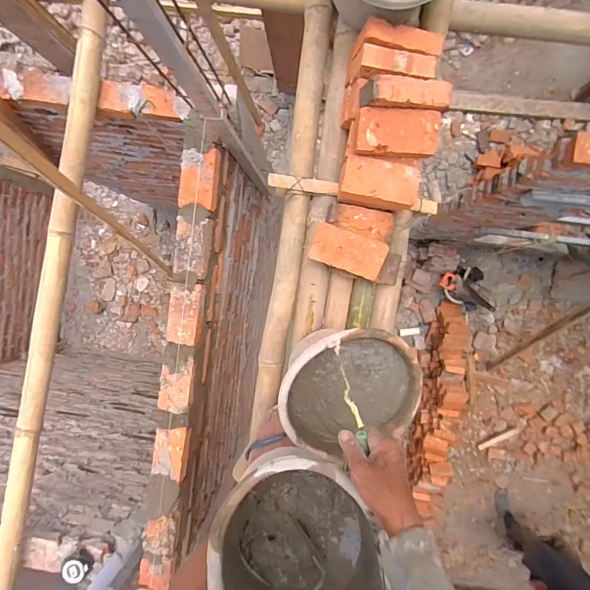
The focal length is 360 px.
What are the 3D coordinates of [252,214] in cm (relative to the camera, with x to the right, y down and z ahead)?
(-17.5, -33.3, 149.0)

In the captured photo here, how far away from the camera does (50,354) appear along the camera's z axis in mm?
1044

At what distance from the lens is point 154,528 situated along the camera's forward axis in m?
0.96

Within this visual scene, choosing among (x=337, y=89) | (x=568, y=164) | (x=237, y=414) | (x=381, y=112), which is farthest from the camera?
(x=237, y=414)

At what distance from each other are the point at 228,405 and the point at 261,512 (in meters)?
0.92

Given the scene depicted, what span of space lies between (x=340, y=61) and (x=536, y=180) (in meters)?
0.83

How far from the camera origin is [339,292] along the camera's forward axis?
0.90 meters

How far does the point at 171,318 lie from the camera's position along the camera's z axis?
90.8 cm

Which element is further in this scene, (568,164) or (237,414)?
(237,414)

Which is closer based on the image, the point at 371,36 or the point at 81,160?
the point at 371,36

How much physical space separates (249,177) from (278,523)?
3.612 ft

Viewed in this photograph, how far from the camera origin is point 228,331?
1305 mm

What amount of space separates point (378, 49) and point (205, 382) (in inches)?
35.73

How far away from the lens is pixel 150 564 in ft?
3.14

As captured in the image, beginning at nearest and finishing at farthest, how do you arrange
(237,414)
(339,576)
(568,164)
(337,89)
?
(339,576) < (337,89) < (568,164) < (237,414)

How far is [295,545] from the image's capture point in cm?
59.9

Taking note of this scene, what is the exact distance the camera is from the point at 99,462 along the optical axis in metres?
1.69

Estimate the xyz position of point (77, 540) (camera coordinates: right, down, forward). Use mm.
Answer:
(-708, 802, 1181)

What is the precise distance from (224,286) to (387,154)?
0.61 m

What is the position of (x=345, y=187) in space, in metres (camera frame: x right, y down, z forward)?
(0.108, -0.227, 0.766)

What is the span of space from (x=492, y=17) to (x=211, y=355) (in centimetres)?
115.7

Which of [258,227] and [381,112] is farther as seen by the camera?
[258,227]

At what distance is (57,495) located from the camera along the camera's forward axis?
1386mm
